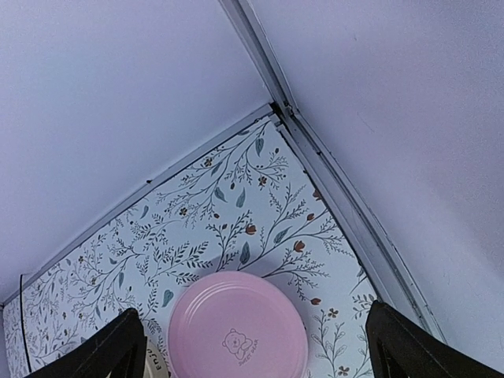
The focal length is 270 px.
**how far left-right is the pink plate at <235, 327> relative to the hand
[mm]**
Should be 25 millimeters to the left.

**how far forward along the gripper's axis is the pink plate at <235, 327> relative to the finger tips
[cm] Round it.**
Still 15 centimeters.

